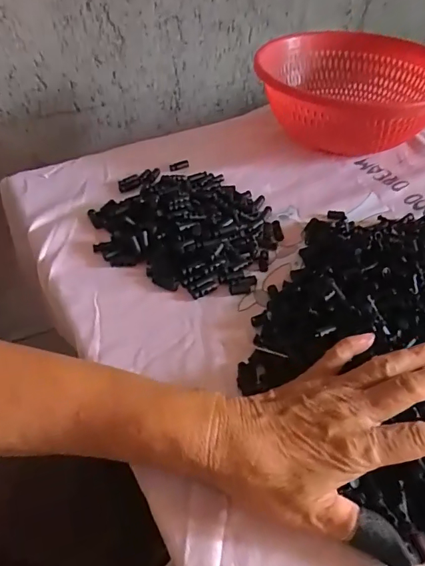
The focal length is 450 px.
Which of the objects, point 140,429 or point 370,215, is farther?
point 370,215

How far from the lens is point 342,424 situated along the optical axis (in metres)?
0.269

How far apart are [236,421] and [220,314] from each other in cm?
14.2

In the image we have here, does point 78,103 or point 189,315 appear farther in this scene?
point 78,103

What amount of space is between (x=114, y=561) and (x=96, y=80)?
723mm

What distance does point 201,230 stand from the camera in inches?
17.85

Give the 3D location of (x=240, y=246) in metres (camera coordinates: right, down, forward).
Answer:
(0.029, -0.036, 0.460)

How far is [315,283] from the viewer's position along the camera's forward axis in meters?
0.400

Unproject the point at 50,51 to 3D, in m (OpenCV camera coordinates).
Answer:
(-0.254, -0.365, 0.739)

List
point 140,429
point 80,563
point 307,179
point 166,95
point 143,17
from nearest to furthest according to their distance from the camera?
1. point 140,429
2. point 80,563
3. point 307,179
4. point 143,17
5. point 166,95

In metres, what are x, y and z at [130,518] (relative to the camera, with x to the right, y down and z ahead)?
(-0.076, 0.220, 0.421)

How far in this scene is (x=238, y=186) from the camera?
532 mm

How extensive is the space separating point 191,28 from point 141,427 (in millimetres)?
760

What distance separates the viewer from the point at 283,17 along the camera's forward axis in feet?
2.853

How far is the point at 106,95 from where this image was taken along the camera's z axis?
0.817 meters

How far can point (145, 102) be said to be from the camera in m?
0.854

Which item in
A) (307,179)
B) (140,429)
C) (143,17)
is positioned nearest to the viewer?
(140,429)

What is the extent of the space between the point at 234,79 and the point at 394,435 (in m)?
0.809

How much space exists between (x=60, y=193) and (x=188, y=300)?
0.232 meters

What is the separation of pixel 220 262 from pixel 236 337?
83mm

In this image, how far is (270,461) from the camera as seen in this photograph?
259 mm

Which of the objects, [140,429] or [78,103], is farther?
[78,103]

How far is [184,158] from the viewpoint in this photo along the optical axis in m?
0.587
